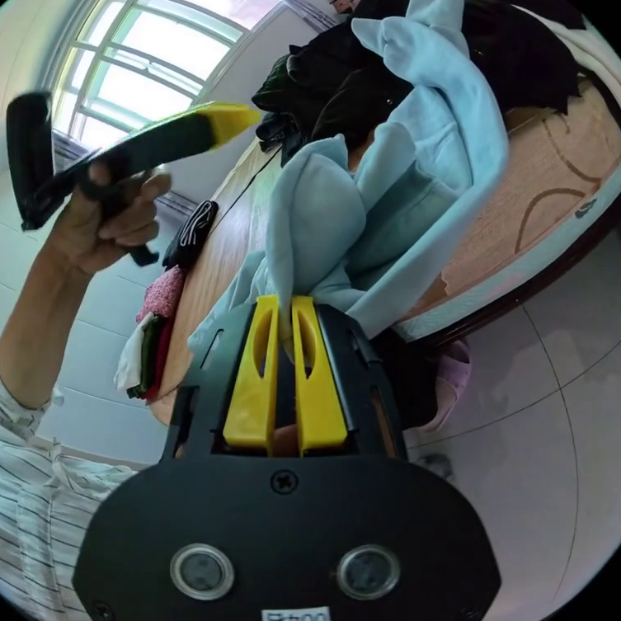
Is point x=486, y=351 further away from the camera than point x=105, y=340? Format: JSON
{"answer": false}
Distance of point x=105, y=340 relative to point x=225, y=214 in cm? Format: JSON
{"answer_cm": 172.4}
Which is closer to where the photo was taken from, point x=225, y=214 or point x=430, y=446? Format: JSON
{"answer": "point x=430, y=446"}
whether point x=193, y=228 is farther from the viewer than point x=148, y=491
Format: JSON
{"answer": true}
